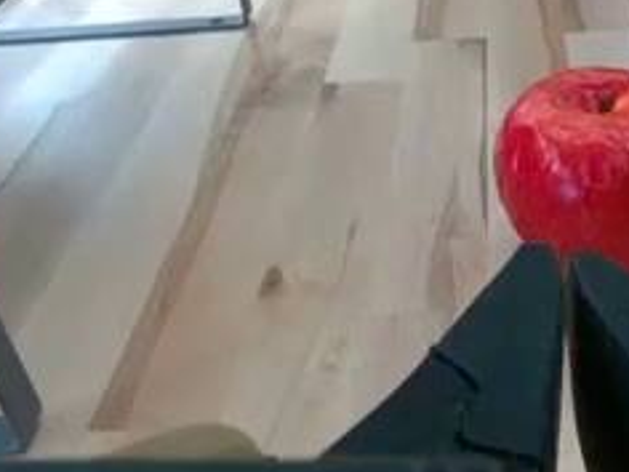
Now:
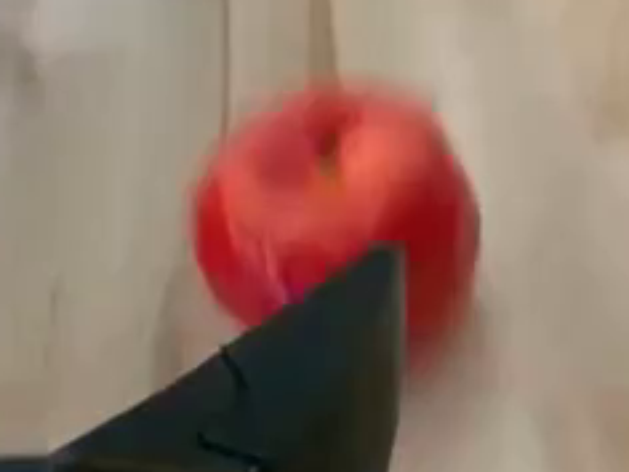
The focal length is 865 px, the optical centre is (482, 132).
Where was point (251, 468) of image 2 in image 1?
on the gripper
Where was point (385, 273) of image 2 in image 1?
on the gripper
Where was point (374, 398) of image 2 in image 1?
on the gripper
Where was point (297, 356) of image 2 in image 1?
on the gripper
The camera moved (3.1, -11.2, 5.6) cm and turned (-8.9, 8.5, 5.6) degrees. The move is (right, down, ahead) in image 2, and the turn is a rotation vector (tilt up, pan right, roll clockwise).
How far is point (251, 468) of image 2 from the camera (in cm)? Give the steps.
Match in image 1: it moves with the camera, so can't triangulate
Estimated depth ~ 5.7 cm
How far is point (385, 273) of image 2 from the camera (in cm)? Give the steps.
Match in image 1: it moves with the camera, so can't triangulate
Estimated depth ~ 9.6 cm
